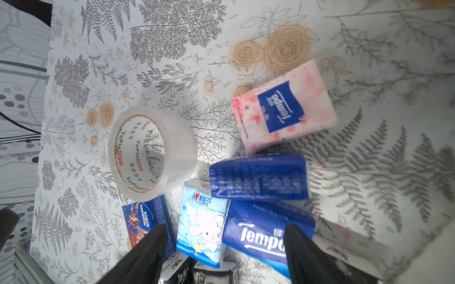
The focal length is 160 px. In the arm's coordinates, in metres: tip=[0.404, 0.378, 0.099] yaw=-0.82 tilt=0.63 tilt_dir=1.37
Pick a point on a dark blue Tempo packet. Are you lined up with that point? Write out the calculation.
Dark blue Tempo packet: pixel (256, 237)
Spot straight below the gripper: (249, 204)
Error right in the picture ≈ 0.007 m
Error up in the picture ≈ -0.025 m
Picture right, in the arm's axes = (cos(yaw), sin(yaw)) = (cos(-0.82), sin(-0.82)) = (0.682, -0.731)
Picture up, in the arm's axes = (-sin(yaw), cos(yaw)) = (0.731, 0.682)
Move = error right × picture right + error up × picture up = 0.007 × (0.682, -0.731) + (-0.025) × (0.731, 0.682) = (-0.014, -0.022) m
New position = tip + move = (0.404, 0.378) + (-0.014, -0.022) = (0.390, 0.356) m
Length of the move = √((-0.014)² + (-0.022)²) = 0.026 m
Lined up (within 0.02 m)? 0.026 ≥ 0.02, so no
